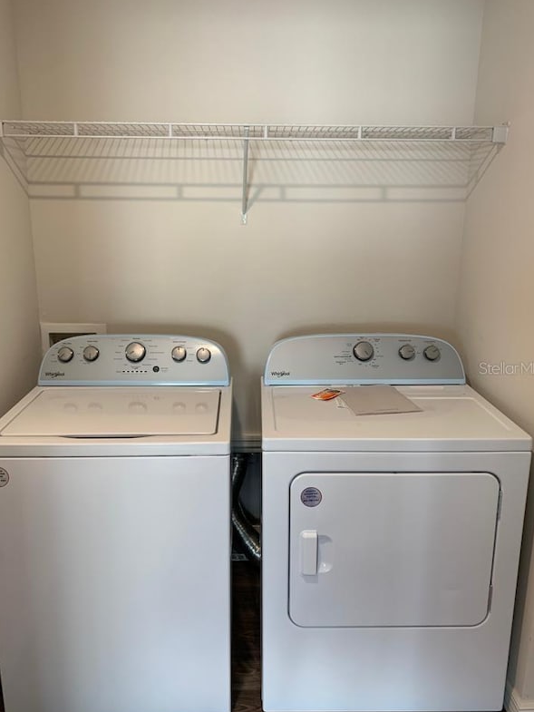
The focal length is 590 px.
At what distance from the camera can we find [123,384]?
195 centimetres

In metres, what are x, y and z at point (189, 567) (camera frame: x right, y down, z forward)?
(-0.21, 0.57, 1.56)

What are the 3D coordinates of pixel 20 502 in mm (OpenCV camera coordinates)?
(-638, 380, 1501)

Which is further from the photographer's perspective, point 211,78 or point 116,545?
point 211,78

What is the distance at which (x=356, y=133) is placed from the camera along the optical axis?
208 centimetres

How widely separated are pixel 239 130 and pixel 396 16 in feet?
2.12

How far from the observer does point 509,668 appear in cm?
175

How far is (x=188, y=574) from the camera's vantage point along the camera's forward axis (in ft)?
5.14

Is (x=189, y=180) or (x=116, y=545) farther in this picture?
(x=189, y=180)

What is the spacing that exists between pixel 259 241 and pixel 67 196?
709 mm

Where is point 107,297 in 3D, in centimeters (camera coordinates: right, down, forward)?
(-60, -22, 220)

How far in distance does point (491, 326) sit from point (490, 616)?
0.87 metres

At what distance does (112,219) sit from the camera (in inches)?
84.1

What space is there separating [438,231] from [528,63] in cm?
64

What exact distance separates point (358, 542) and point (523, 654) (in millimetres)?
601

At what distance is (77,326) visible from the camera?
7.18 ft

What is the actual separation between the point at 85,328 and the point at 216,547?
3.41 ft

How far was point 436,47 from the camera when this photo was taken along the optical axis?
6.73 feet

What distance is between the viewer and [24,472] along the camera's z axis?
4.85ft

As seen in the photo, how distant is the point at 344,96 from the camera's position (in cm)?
207
